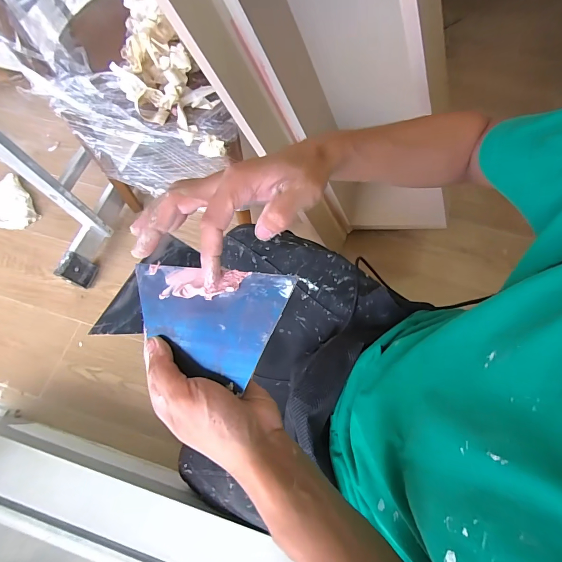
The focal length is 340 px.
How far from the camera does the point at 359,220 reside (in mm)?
912

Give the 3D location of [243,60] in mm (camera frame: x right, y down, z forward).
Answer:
(-64, -381, 587)

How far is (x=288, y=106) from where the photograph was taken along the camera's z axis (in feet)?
2.13

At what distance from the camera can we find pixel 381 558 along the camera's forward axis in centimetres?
27.1

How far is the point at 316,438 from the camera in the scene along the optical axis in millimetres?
456

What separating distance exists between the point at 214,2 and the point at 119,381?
0.81 metres

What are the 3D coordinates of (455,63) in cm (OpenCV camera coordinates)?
(62.6, -77.7, 120.5)

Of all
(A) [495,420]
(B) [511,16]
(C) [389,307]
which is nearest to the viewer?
(A) [495,420]

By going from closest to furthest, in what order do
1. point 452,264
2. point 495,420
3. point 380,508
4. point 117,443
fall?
1. point 495,420
2. point 380,508
3. point 117,443
4. point 452,264

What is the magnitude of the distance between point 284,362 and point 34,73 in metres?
0.66

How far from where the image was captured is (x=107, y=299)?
924mm

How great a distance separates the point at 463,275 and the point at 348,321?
584 millimetres

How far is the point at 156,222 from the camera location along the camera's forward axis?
0.27 m

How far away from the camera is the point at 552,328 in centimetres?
22.3

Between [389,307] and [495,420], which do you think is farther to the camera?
[389,307]

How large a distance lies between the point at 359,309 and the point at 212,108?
0.43m

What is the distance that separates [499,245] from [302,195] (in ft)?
3.14

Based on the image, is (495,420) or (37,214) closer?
(495,420)

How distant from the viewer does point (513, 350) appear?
25.3 cm

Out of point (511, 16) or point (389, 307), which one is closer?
point (389, 307)

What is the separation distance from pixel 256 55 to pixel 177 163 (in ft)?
0.84

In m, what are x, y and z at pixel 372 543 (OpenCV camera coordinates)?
(0.076, 0.216, 0.275)

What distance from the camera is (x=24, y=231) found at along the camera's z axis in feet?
3.30
